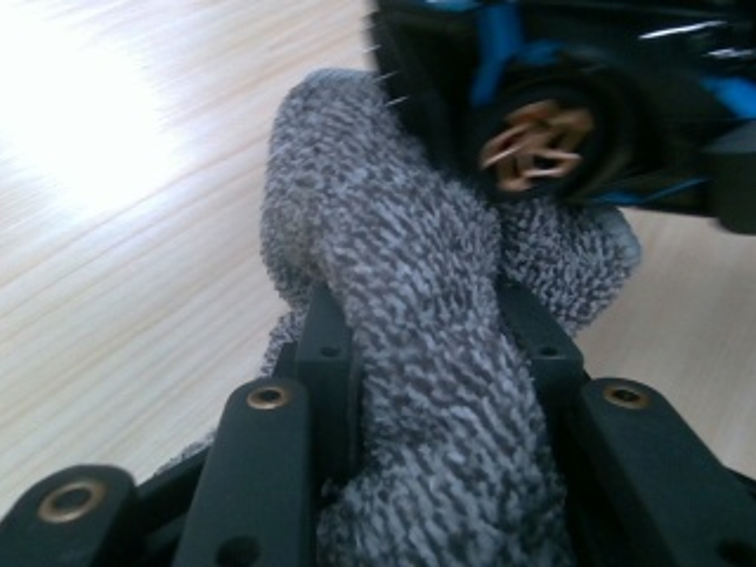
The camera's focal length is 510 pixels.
the wheel broader than 6 centimetres
Answer yes or no.
Answer: No
